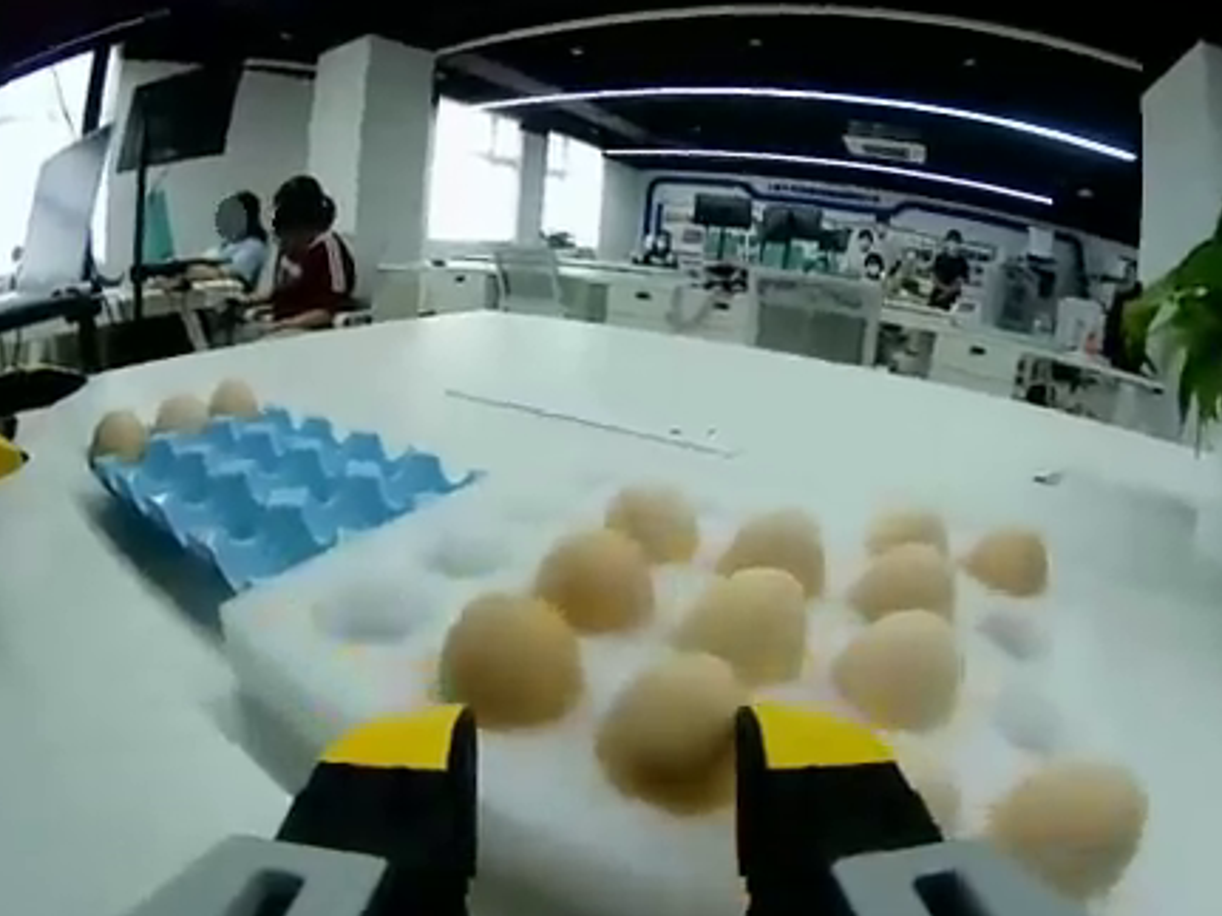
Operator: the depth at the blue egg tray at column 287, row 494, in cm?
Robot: Roughly 24.3 centimetres from the viewpoint.
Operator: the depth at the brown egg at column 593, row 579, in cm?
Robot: Roughly 18.8 centimetres from the viewpoint.
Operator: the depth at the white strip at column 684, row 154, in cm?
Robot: Roughly 596.7 centimetres from the viewpoint.
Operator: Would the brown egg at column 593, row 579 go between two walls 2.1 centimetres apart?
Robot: no
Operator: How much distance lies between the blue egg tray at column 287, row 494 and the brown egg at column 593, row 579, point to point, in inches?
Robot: approx 6.0 inches
